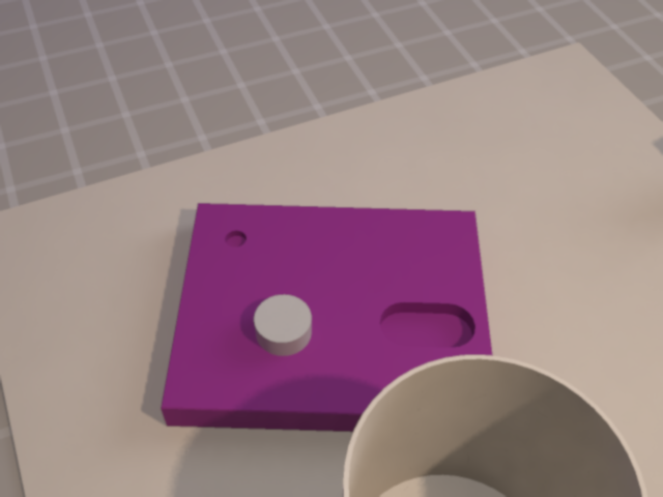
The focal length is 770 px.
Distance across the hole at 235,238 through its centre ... 10 mm
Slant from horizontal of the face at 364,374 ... 0 deg
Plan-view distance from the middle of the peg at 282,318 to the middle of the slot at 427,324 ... 62 mm
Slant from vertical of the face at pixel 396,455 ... 0 deg
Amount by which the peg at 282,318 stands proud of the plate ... 11 mm
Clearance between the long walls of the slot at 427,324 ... 23 mm
